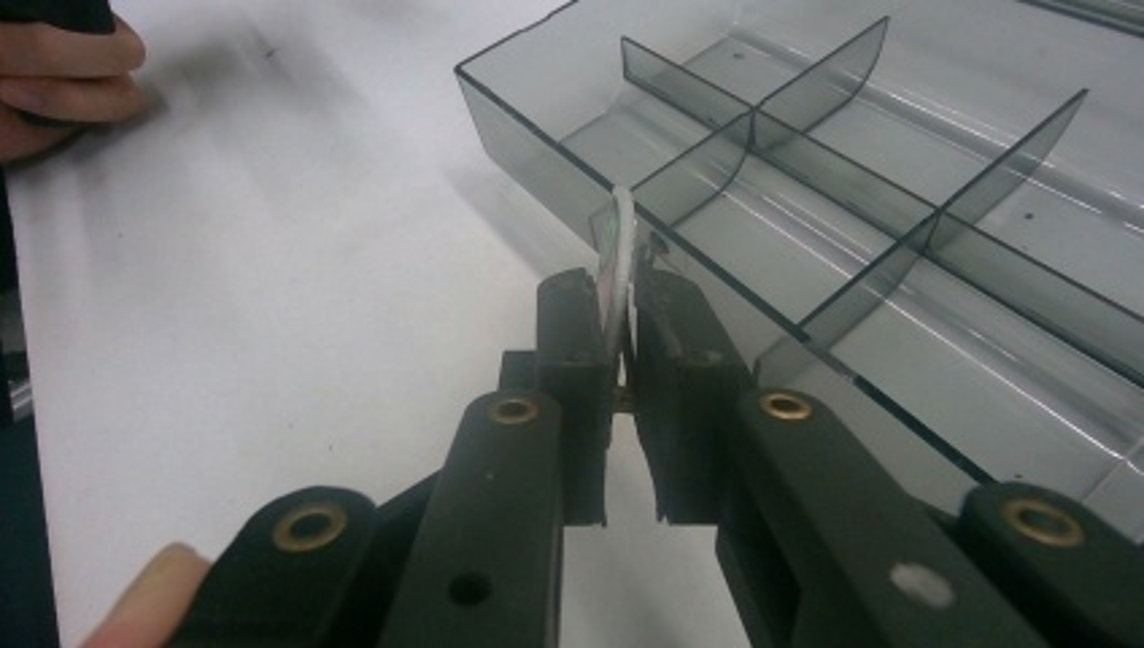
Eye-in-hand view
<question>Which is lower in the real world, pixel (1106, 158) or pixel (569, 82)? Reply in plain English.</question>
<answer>Of pixel (1106, 158) and pixel (569, 82), pixel (1106, 158) is lower.</answer>
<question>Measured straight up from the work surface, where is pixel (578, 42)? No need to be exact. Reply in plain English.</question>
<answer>Relative to the work surface, the height of pixel (578, 42) is 3 centimetres.</answer>
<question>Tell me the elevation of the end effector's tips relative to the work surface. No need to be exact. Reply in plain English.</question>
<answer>The fingertips are 4 centimetres off the work surface.</answer>
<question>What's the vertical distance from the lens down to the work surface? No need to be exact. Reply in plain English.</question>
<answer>The camera is 14 centimetres above the work surface.</answer>
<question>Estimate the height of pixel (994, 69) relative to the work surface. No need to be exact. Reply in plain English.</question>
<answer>Relative to the work surface, the height of pixel (994, 69) is 2 centimetres.</answer>
